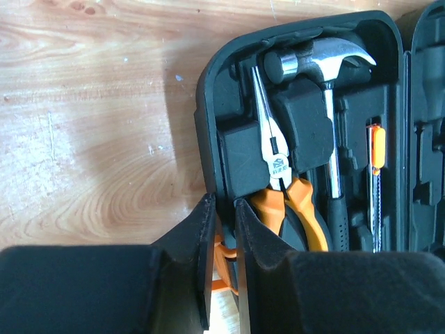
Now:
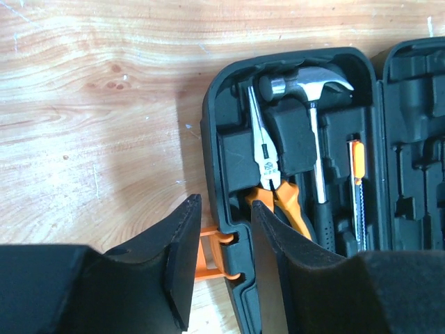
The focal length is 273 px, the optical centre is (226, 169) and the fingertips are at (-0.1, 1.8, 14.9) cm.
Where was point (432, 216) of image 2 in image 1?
out of view
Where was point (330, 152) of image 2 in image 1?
[348, 141]
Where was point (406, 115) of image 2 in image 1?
[427, 90]
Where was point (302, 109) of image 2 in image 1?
[317, 92]
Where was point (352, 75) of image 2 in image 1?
[374, 45]
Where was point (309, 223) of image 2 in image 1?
[323, 222]
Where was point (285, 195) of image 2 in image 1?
[298, 195]
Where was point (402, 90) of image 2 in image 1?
[425, 60]
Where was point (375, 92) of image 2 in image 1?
[402, 66]
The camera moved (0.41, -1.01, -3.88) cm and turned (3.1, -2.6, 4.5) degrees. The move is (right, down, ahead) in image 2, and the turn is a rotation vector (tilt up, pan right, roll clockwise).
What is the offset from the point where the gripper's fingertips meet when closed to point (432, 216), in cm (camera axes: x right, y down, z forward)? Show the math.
Same point in image 1: out of view, so can't triangulate
Depth by eye: about 27.3 cm
Right of the camera: about 20.9 cm
Down from the camera: about 4.7 cm
From the fingertips = (right, down, depth) - fingertips = (20.9, 4.7, 27.3) - (-0.1, 1.8, 14.9) = (21.0, 2.9, 12.4) cm
If I closed now, would that point be between the fingertips? no
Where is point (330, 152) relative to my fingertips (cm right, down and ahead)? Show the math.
Same point in image 1: (348, 141)
Lens distortion: small
Corrected for the turn = (348, 141) rotated by (-3.1, 2.6, -4.5) degrees = (360, 145)
Shift in x = 360 - 330 = 30 px
Pixels from centre = 360 - 226 = 134 px
Depth = (focal length * move right - pixels from centre * move ahead) / shift = (273 * 0.41 - 134 * (-3.88)) / 30 = (111.93 - (-519.92)) / 30 = 631.85 / 30 = 21.1 cm
Right of the camera = (x - centre x) * depth / focal length = (330 - 226) * 21.1 / 273 = 8.0 cm
Down from the camera = (y - centre y) * depth / focal length = (152 - 169) * 21.1 / 273 = -1.3 cm
From the fingertips = (right, down, depth) - fingertips = (8.0, -1.3, 21.1) - (-0.1, 1.8, 14.9) = (8.1, -3.1, 6.2) cm
If I closed now, would that point be between the fingertips? no
